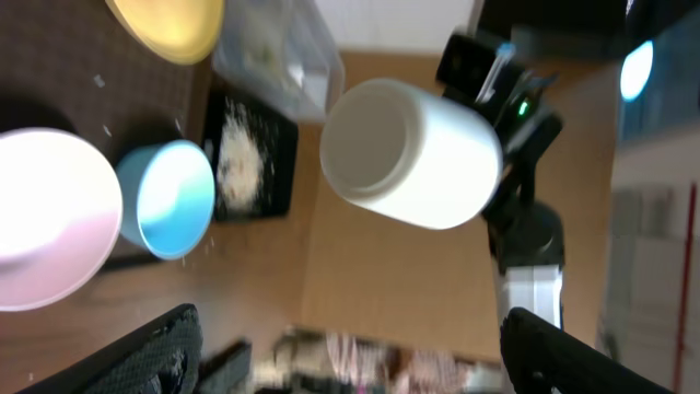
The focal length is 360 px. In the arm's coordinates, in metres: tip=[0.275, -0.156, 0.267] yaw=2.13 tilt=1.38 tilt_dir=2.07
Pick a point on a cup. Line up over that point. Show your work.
Cup: pixel (410, 153)
Where the gripper would land: left of the picture
Error right in the picture: about 0.069 m
Error up in the picture: about 0.022 m
Picture right, in the arm's axes = (cos(yaw), sin(yaw)) = (cos(2.13), sin(2.13)) = (-0.531, 0.848)
Picture up, in the arm's axes = (-sin(yaw), cos(yaw)) = (-0.848, -0.531)
Move = error right * picture right + error up * picture up = 0.069 * (-0.531, 0.848) + 0.022 * (-0.848, -0.531) = (-0.055, 0.047) m
New position = tip + move = (0.275, -0.156) + (-0.055, 0.047) = (0.220, -0.109) m
Distance to move = sqrt((-0.055)^2 + 0.047^2) = 0.072 m
Lined up before the move (within 0.02 m)? 0.072 >= 0.02, so no
